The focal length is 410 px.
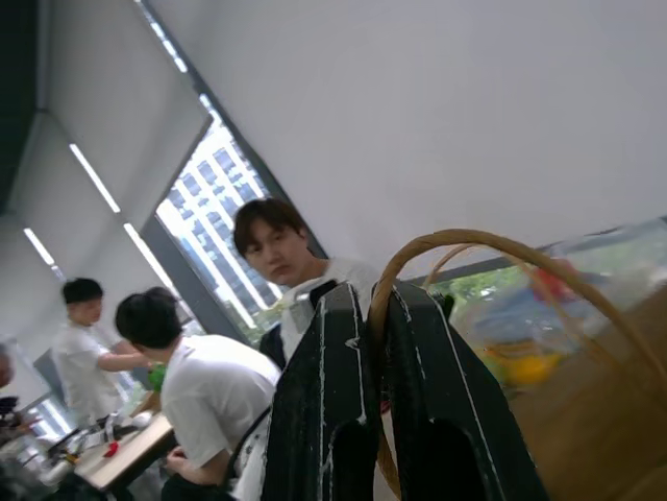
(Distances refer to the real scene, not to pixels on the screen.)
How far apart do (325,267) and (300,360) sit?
0.969m

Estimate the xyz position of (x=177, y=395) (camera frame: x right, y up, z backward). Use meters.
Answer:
(-0.423, -0.403, -1.145)

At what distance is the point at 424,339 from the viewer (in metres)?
0.072

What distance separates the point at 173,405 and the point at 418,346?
1239mm

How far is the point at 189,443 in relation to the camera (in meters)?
1.129

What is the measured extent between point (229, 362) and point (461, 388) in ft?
3.975

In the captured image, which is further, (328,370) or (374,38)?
(374,38)

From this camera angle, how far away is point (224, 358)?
120.8 centimetres

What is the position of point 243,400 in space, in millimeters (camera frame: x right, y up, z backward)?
(-242, -422, -1162)

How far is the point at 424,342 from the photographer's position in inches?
2.82

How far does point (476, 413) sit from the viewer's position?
6.1cm

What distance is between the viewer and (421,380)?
6.5cm

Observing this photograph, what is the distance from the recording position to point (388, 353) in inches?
3.32

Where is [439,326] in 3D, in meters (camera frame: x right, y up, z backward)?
(0.020, -0.014, -0.076)

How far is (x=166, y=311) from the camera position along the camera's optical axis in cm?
124.9

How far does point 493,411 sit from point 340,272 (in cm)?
94.9

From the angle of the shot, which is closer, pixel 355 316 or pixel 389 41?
pixel 355 316

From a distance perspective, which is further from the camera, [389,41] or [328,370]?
[389,41]

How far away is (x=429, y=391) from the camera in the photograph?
0.063 meters

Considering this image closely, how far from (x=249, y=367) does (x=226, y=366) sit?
69 millimetres

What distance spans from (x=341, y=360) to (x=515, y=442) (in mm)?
28
